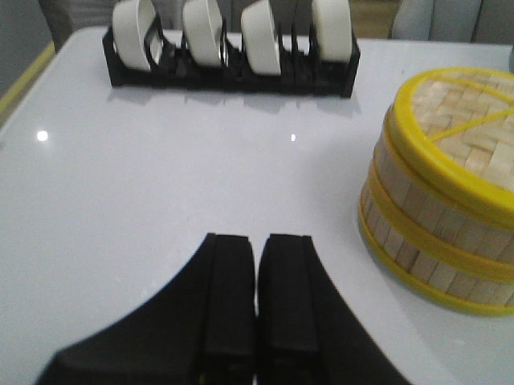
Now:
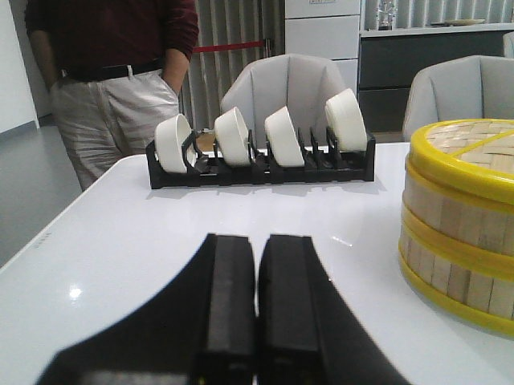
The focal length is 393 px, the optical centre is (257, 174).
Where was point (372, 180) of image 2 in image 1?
[349, 96]
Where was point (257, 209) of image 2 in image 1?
[226, 128]
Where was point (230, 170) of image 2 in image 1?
[199, 72]
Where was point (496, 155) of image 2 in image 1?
[475, 148]
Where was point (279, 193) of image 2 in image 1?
[251, 107]
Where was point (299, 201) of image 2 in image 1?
[270, 120]
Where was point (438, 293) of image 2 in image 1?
[387, 257]
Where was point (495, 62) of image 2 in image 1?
out of view
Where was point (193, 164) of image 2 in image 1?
[157, 60]
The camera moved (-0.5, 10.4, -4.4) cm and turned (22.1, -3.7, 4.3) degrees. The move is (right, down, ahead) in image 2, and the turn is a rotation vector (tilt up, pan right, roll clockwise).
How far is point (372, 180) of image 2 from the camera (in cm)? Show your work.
In image 1: (349, 96)
Lens distortion: small
Without the rotation = (349, 96) rotated by (-22.1, 3.7, -4.3) degrees = (376, 242)
Parallax in y = 242 - 180 = 62 px
Pixels from centre = 242 - 174 = 68 px
Depth = (focal length * move down - pixels from centre * move ahead) / parallax = (393 * 10.4 - 68 * (-4.4)) / 62 = (4087.2 - (-299.2)) / 62 = 4386.4 / 62 = 70.7 cm
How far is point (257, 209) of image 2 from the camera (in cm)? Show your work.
In image 1: (226, 128)
Lens distortion: small
Without the rotation = (226, 128) rotated by (-22.1, 3.7, -4.3) degrees = (254, 284)
Parallax in y = 284 - 209 = 75 px
Pixels from centre = 284 - 174 = 110 px
Depth = (focal length * move down - pixels from centre * move ahead) / parallax = (393 * 10.4 - 110 * (-4.4)) / 75 = (4087.2 - (-484)) / 75 = 4571.2 / 75 = 60.9 cm
